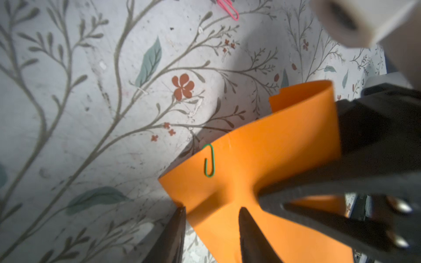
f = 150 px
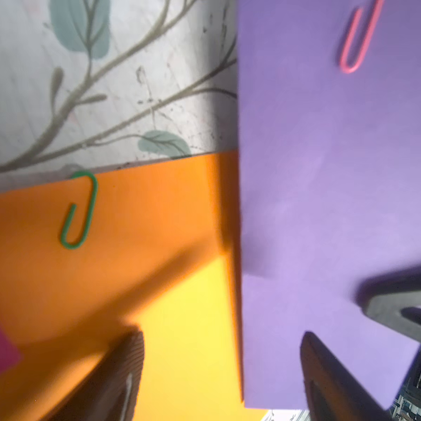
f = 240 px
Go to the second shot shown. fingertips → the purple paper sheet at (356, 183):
3.2 inches
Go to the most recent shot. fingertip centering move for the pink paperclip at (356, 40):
right by 1.6 inches, up by 3.9 inches
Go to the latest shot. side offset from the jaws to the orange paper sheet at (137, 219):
left by 1.2 inches
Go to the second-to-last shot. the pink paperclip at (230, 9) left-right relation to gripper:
right
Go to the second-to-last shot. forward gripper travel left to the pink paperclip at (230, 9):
2.9 inches
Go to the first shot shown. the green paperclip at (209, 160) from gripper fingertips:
1.3 inches
